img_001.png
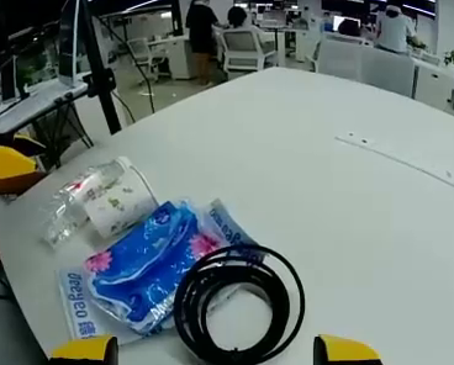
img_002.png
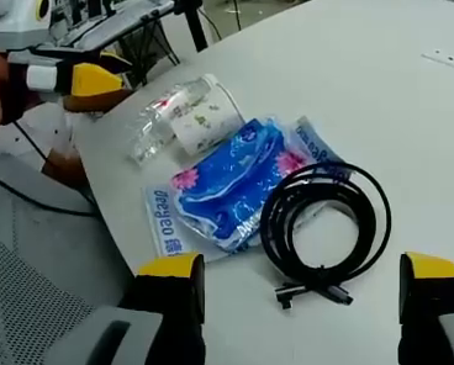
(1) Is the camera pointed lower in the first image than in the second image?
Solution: no
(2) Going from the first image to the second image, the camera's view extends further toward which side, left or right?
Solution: left
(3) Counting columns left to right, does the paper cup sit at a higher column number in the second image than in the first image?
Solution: yes
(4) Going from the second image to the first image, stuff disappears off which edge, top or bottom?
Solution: bottom
